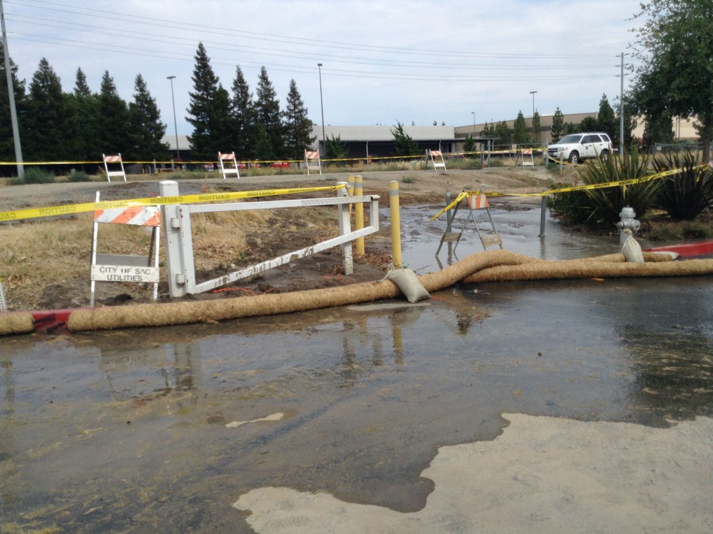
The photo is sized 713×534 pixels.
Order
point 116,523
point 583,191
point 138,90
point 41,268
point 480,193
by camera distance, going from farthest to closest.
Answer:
point 138,90 > point 583,191 > point 480,193 > point 41,268 > point 116,523

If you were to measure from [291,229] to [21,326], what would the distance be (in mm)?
6950

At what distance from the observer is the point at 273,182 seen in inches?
938

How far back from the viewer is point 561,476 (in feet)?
11.0

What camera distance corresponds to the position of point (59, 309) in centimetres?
680

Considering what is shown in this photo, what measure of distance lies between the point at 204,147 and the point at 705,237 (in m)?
52.3

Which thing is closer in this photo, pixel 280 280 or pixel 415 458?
pixel 415 458

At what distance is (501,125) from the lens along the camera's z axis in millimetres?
77866

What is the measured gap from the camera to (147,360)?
5.44 meters

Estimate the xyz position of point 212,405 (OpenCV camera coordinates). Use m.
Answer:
(-0.97, 0.93, 4.40)

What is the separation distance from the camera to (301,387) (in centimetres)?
471

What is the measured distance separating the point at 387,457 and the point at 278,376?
5.24 ft

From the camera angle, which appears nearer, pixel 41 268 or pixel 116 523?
pixel 116 523

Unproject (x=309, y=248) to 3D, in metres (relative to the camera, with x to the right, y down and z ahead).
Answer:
(-0.58, -0.23, 8.02)

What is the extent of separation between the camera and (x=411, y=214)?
17.6 meters

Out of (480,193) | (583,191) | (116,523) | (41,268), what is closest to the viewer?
(116,523)

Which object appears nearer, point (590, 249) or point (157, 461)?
point (157, 461)

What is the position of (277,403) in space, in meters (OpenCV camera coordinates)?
(-0.53, 0.92, 4.41)

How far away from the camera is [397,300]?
7.57 metres

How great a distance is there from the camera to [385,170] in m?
32.8

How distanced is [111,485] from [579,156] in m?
36.2

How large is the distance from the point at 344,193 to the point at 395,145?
4842cm

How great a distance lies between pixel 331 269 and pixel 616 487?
6208mm
